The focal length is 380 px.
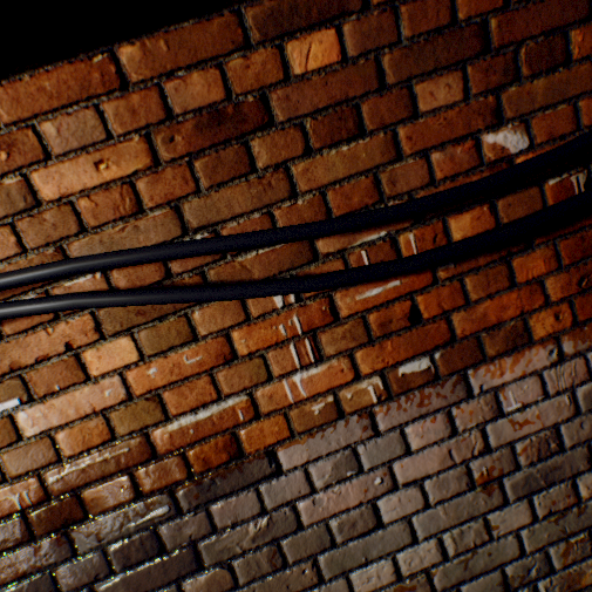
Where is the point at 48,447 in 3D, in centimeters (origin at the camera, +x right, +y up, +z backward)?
(-69, -42, -102)

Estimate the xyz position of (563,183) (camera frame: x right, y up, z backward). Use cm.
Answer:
(79, 33, -114)

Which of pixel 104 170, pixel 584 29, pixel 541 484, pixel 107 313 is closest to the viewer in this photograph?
pixel 104 170

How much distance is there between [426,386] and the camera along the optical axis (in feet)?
3.76

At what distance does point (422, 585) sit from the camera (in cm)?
118

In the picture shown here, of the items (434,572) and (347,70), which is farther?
(434,572)

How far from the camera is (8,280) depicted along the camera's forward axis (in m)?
0.90

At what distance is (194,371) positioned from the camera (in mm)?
1052

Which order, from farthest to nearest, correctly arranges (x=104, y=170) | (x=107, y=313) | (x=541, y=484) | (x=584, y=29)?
1. (x=541, y=484)
2. (x=584, y=29)
3. (x=107, y=313)
4. (x=104, y=170)

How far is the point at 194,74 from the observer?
36.1 inches

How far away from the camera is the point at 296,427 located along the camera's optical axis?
43.5 inches

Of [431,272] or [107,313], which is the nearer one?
[107,313]

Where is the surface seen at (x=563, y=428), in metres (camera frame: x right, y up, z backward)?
(0.84, -0.42, -1.21)

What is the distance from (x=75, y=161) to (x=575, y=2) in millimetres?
1394

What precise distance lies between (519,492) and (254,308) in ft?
3.35

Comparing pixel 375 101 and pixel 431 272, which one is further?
pixel 431 272

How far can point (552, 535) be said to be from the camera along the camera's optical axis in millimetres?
1224

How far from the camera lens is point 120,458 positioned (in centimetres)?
105

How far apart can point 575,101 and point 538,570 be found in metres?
1.45

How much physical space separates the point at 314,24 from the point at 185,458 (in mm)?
1209

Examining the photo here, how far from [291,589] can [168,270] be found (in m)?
1.02

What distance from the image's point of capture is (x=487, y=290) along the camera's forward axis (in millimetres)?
1146

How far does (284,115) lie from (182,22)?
309 mm
